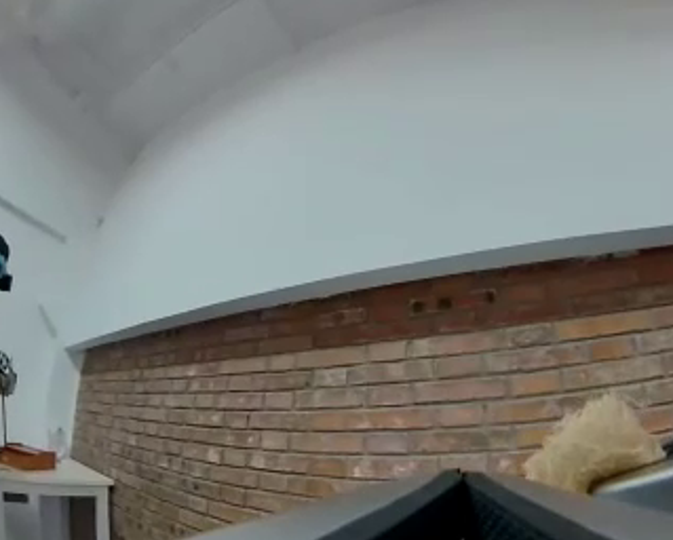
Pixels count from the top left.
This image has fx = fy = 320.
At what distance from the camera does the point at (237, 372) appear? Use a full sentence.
The point at (237, 372) sits 109.8 cm from the camera.
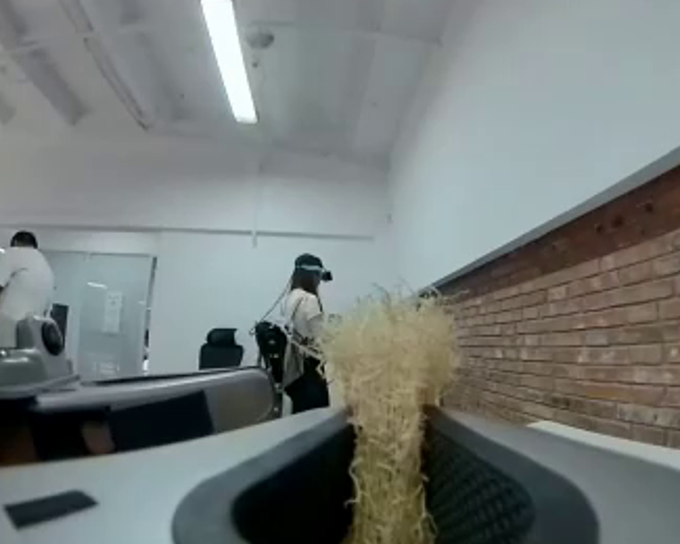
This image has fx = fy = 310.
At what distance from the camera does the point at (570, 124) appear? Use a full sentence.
The point at (570, 124) sits 77.4 cm from the camera.
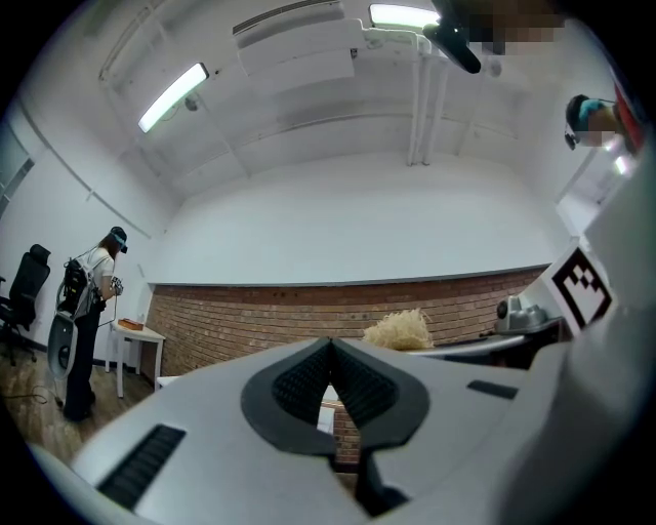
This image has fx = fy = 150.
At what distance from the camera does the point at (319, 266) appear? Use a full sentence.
The point at (319, 266) sits 116.2 cm from the camera.
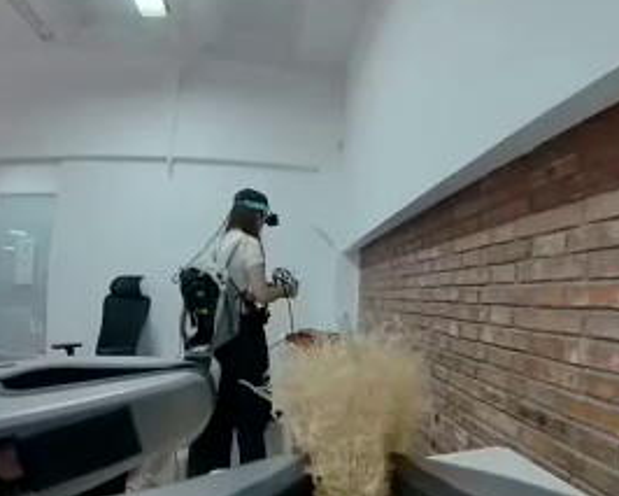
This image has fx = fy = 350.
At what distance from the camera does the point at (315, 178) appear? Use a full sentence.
The point at (315, 178) sits 298.5 cm from the camera.
